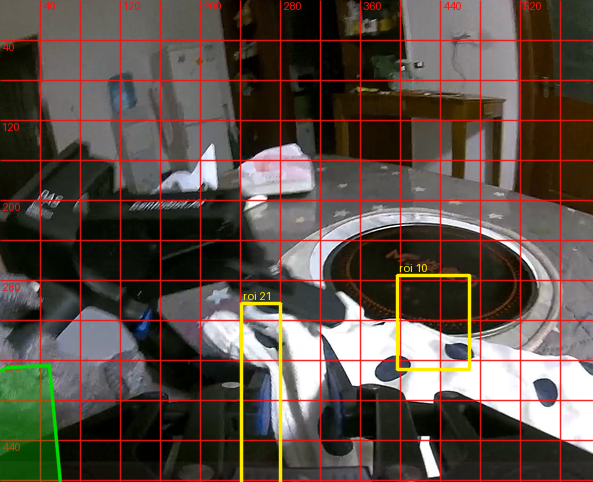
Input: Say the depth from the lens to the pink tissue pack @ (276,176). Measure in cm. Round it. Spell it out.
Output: Fifty-five centimetres
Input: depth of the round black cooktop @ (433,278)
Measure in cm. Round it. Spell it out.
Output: Thirty-three centimetres
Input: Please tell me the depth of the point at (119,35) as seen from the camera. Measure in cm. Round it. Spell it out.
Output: Two hundred seventy-nine centimetres
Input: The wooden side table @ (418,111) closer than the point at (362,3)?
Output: Yep
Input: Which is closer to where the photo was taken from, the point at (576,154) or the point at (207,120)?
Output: The point at (576,154)
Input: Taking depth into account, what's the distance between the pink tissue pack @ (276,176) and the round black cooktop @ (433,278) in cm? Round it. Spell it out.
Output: Thirty-one centimetres
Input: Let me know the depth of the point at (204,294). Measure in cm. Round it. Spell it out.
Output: Thirty-five centimetres
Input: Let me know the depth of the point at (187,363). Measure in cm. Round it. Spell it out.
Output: Twenty centimetres
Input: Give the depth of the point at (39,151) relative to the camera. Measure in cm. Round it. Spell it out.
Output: Two hundred sixty-four centimetres
